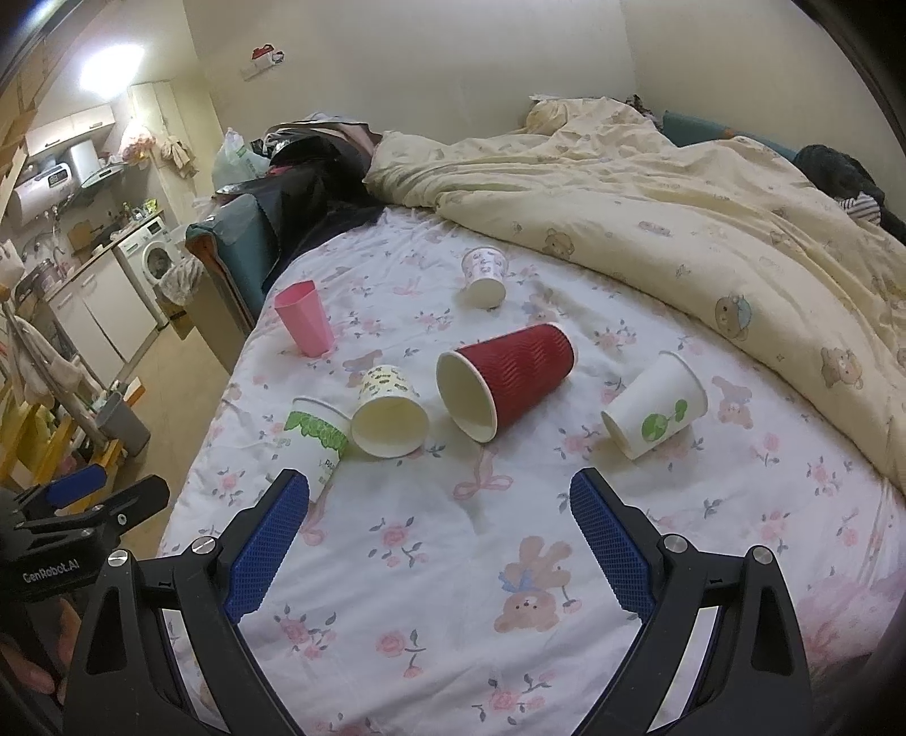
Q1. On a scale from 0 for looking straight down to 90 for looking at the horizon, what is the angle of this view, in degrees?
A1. 49°

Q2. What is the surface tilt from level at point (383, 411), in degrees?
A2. 81°

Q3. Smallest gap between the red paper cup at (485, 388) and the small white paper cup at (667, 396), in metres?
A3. 0.060 m

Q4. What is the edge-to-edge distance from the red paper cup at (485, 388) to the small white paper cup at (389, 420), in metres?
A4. 0.027 m

